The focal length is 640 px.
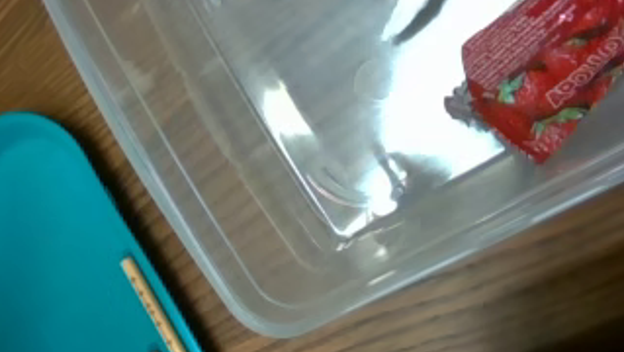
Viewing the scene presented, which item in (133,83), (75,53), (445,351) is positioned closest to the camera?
(75,53)

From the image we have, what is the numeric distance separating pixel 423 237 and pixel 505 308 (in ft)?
0.15

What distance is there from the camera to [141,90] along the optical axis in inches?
10.65

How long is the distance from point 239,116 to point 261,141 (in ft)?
0.05

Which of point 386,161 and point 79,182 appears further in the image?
point 79,182

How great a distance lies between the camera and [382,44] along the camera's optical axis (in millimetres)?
283

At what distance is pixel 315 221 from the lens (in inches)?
11.73

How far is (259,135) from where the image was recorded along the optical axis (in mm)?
299

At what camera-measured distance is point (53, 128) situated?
0.32 m

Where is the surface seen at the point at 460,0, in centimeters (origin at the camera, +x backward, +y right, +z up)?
(-27.3, 5.9, 7.0)

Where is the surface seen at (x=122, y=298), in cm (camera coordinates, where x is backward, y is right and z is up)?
(-33.2, -10.3, -6.7)

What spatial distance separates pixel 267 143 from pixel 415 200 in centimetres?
7.2

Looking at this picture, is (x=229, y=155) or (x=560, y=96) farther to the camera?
(x=229, y=155)

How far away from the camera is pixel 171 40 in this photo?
0.982ft

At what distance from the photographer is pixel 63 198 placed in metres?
0.34

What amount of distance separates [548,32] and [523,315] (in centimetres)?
11.7

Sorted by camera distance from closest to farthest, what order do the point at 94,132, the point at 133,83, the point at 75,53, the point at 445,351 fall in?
the point at 75,53 → the point at 133,83 → the point at 445,351 → the point at 94,132

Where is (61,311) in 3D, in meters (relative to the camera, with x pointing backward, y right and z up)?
(-0.344, -0.143, -0.078)

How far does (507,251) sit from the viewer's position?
28.0 centimetres

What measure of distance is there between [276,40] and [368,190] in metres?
0.08

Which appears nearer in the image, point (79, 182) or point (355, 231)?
point (355, 231)

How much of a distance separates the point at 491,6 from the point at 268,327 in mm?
159

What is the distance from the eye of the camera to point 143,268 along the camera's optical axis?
0.32m
